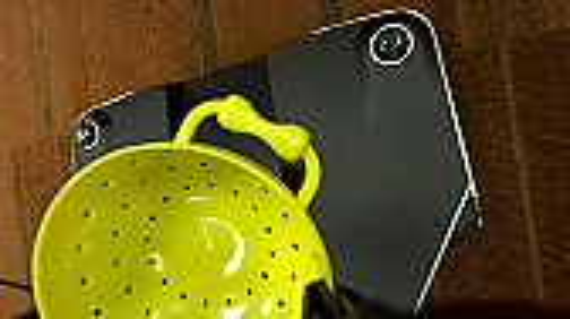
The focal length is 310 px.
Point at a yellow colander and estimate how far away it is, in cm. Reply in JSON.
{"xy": [178, 239], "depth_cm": 15.2}
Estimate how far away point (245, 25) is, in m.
0.74
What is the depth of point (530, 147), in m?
0.58
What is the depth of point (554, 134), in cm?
56.7
